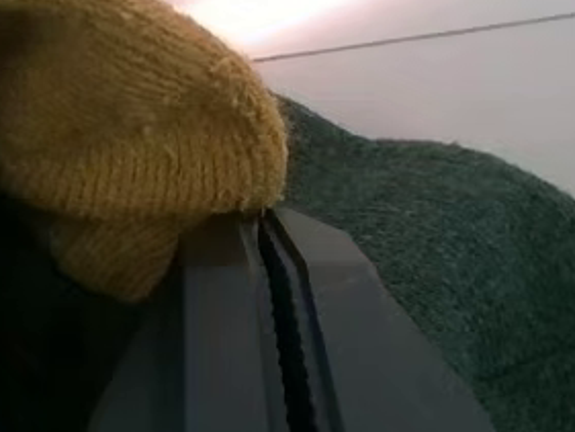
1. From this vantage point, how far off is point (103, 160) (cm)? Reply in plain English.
Point (103, 160) sits 8.4 centimetres from the camera.
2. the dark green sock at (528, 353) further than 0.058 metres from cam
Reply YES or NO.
YES
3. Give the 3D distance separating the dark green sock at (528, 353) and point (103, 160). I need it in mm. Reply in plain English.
The distance of the dark green sock at (528, 353) from point (103, 160) is about 54 millimetres.
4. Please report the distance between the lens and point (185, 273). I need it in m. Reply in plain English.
The distance between the lens and point (185, 273) is 0.073 metres.
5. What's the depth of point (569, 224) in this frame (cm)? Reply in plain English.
The estimated depth of point (569, 224) from the camera is 10.5 centimetres.
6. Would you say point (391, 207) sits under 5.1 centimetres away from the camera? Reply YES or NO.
NO
